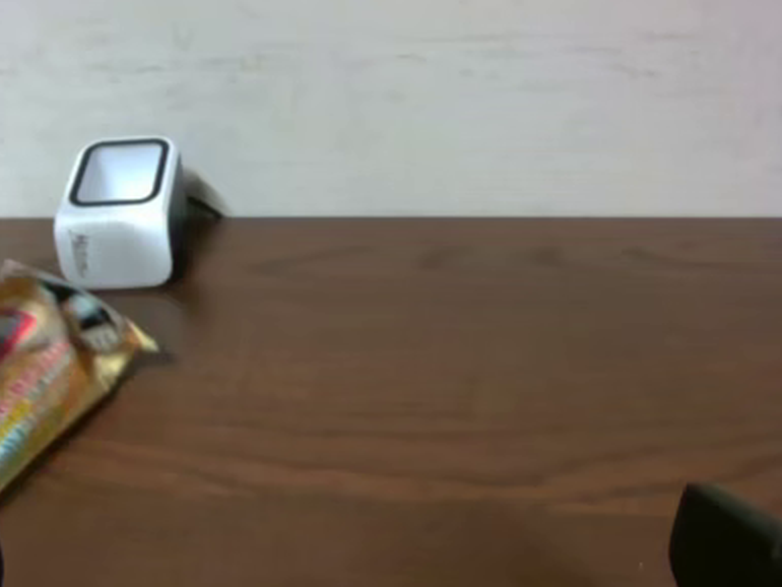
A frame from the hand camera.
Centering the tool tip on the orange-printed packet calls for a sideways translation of 158 mm left.
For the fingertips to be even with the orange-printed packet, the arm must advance 244 mm.
